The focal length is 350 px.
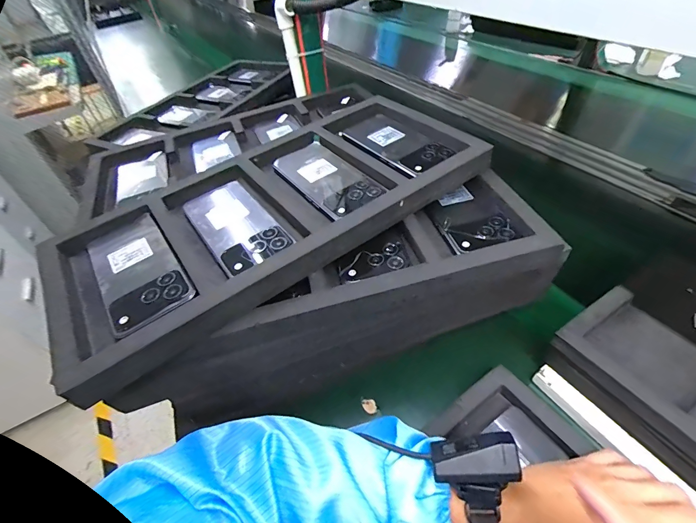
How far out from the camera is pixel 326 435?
0.33 meters

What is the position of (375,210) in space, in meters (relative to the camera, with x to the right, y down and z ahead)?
(0.028, -0.052, 0.362)

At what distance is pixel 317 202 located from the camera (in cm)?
40.3

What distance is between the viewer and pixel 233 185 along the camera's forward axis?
470 mm

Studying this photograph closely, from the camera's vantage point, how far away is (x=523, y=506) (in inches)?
12.03

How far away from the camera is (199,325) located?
1.008 feet

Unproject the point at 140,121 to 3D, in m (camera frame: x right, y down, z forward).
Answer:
(-0.553, -0.372, 0.943)

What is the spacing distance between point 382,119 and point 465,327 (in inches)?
12.83

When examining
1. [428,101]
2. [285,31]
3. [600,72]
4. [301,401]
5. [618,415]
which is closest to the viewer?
[618,415]

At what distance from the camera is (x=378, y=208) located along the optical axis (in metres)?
0.36

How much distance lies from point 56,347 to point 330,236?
0.25 meters

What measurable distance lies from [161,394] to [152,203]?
0.799ft

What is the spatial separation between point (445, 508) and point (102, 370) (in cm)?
29.8

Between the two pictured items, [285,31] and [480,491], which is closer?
[480,491]

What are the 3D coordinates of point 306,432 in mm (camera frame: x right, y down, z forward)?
(-38, 156, 325)

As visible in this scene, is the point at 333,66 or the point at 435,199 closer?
the point at 435,199

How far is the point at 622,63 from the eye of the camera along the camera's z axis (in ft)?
3.46

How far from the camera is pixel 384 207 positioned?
0.37 metres

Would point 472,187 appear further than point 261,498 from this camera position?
Yes

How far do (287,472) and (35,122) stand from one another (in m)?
2.79

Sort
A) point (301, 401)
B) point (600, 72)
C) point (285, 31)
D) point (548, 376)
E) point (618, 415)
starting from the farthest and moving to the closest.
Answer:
1. point (600, 72)
2. point (285, 31)
3. point (301, 401)
4. point (548, 376)
5. point (618, 415)

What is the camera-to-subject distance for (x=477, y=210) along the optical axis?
0.40 meters

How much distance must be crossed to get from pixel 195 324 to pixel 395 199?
0.23 m
